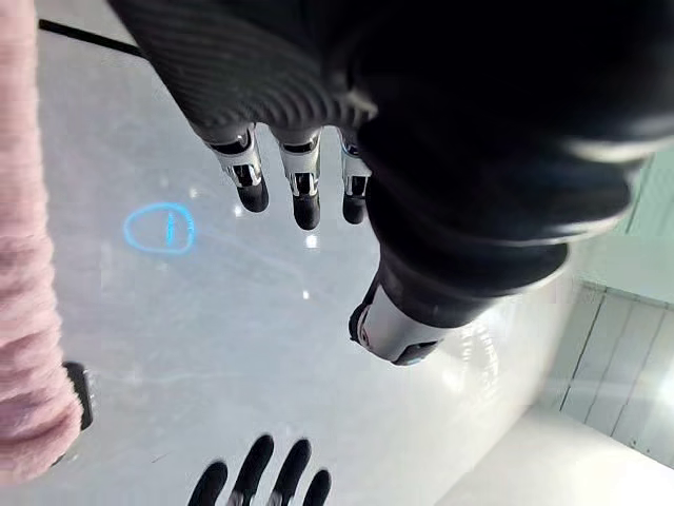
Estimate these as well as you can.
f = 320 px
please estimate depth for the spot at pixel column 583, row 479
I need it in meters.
Depth: 0.973 m.
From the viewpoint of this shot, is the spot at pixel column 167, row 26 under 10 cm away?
yes
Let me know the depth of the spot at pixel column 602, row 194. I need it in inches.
About 2.1 in from the camera.
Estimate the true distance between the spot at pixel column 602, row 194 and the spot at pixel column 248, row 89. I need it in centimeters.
It comes to 7.4 cm.
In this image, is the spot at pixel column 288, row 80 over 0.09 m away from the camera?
no
